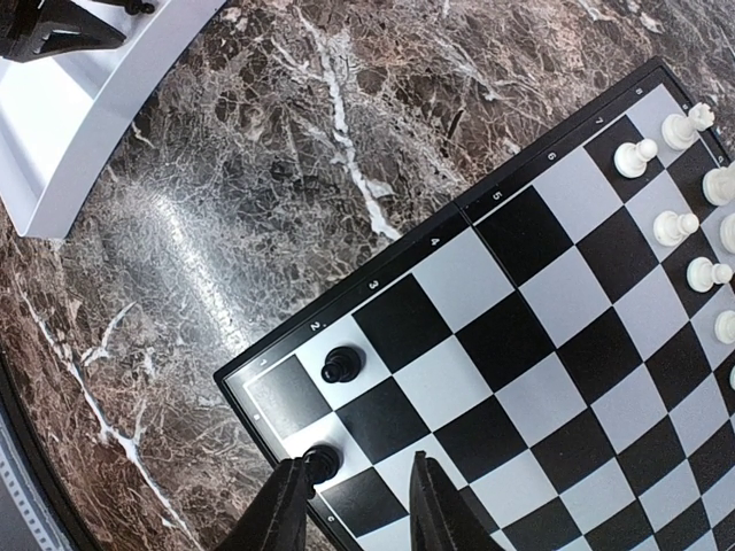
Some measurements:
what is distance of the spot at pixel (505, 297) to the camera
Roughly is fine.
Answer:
6 inches
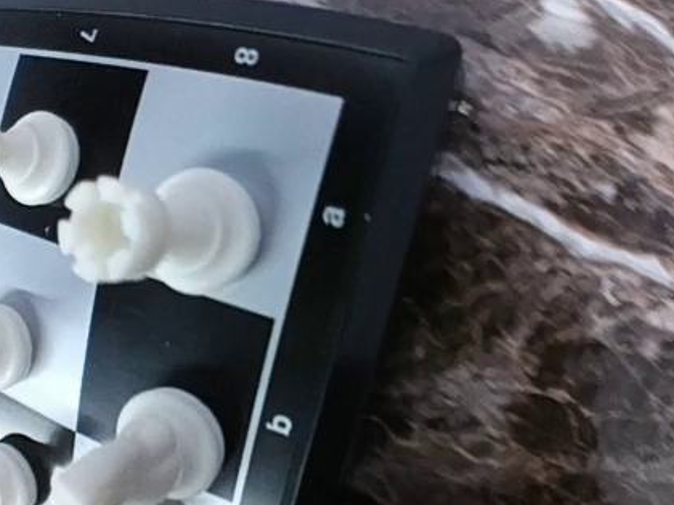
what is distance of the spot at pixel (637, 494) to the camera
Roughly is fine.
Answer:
3 inches
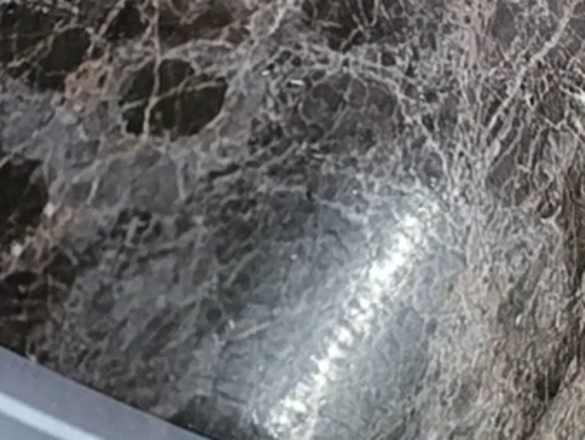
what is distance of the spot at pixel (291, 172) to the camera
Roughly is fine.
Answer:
4 inches
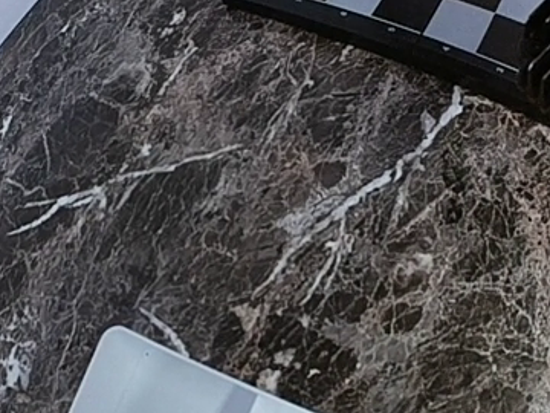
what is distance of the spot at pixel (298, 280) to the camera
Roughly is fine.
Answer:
10 inches
